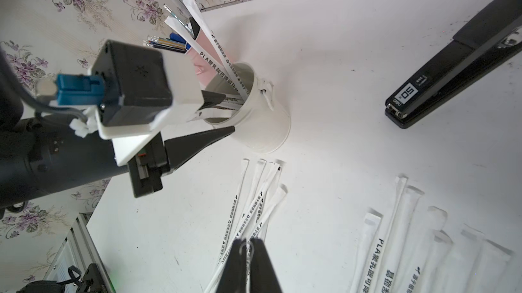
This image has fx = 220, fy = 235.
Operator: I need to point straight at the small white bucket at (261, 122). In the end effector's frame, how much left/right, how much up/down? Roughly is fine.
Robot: Right 23 mm and down 37 mm.
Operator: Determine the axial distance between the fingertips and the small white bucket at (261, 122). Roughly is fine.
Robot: Approximately 204 mm.
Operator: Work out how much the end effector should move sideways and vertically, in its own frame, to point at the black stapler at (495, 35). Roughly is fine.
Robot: Right 234 mm and up 70 mm.
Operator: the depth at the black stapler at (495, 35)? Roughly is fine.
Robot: Approximately 200 mm.
